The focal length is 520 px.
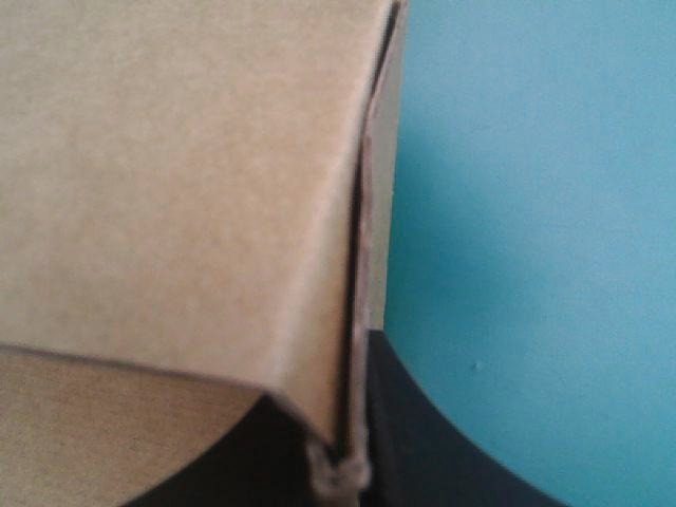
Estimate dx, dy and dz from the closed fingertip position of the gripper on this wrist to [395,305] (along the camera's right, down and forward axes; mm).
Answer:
(26, 4, 121)

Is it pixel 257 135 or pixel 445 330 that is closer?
pixel 257 135

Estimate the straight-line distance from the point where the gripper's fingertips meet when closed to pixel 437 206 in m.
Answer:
0.131

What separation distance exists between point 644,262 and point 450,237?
80 millimetres

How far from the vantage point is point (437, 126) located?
0.775 ft

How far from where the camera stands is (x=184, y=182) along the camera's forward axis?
0.086 metres

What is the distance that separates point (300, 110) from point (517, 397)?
7.45 inches

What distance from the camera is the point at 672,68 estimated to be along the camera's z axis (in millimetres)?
215

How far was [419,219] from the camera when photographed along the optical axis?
239 millimetres

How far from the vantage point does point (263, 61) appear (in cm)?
10.3

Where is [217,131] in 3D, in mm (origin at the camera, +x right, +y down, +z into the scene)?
(-21, -17, 92)

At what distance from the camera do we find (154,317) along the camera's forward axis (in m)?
0.072

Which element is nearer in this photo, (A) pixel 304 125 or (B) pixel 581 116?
(A) pixel 304 125

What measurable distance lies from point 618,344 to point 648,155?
8.0 cm

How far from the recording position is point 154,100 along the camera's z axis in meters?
0.097

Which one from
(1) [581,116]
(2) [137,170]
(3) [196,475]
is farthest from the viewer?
(1) [581,116]

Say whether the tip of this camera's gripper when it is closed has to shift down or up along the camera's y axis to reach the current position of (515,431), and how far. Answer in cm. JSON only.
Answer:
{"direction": "down", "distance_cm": 5.8}

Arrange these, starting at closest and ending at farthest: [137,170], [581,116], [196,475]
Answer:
[196,475] → [137,170] → [581,116]

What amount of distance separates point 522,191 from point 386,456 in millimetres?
182

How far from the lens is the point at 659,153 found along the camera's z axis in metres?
0.218

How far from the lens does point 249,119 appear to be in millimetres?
94

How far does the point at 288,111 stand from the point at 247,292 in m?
0.037

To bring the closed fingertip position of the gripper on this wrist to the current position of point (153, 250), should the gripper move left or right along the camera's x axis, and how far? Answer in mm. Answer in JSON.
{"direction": "left", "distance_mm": 29}

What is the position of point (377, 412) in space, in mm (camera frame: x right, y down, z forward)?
(6, 29, 83)

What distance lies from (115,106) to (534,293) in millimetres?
192

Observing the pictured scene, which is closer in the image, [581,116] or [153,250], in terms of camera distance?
[153,250]

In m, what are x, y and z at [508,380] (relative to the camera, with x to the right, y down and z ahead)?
(0.076, 0.068, 0.234)
